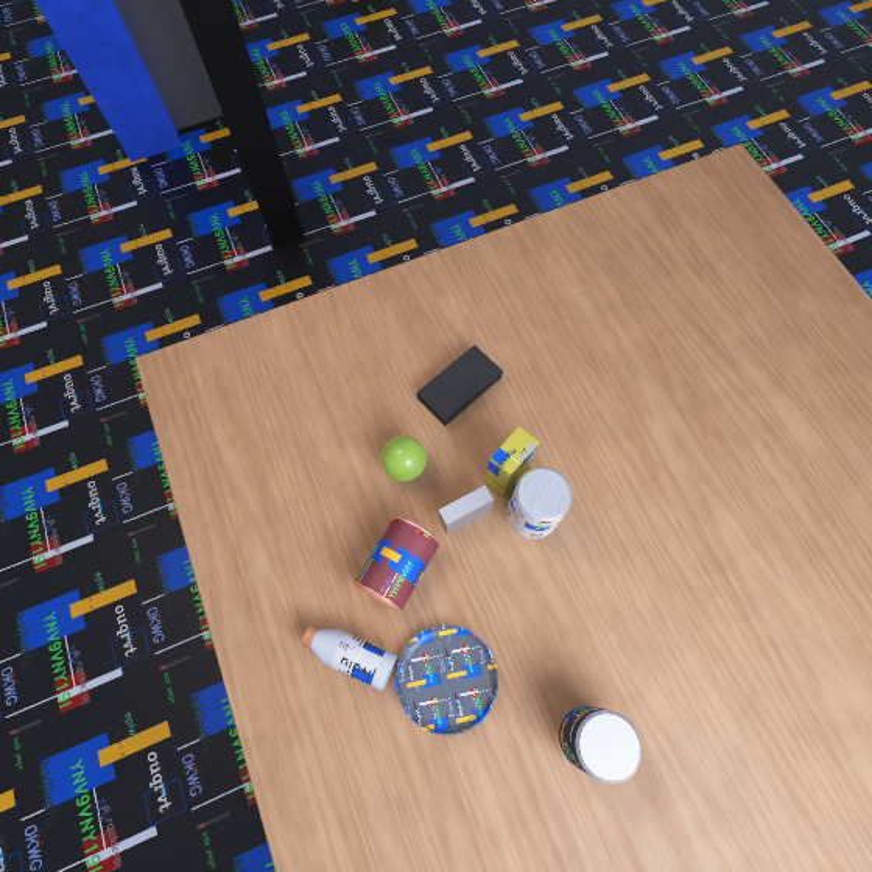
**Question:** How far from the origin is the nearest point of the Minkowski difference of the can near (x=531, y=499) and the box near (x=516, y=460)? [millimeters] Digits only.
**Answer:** 10

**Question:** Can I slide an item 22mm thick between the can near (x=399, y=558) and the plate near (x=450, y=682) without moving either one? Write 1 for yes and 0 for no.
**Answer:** 1

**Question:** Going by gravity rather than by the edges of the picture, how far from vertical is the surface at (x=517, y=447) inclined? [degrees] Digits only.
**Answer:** 89

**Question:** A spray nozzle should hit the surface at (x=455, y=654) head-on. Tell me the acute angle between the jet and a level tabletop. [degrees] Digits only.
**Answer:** 90

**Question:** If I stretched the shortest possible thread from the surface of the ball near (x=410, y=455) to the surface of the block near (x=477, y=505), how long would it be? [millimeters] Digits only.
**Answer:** 65

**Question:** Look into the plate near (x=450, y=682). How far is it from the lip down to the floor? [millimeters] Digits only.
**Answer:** 8

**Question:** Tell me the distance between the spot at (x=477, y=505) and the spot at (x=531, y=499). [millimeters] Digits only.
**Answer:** 83

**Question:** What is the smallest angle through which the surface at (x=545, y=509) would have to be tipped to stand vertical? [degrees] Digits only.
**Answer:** 88

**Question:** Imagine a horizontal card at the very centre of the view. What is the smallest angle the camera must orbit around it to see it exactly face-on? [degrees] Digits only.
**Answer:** 22

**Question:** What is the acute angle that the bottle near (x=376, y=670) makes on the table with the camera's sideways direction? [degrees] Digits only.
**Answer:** 23

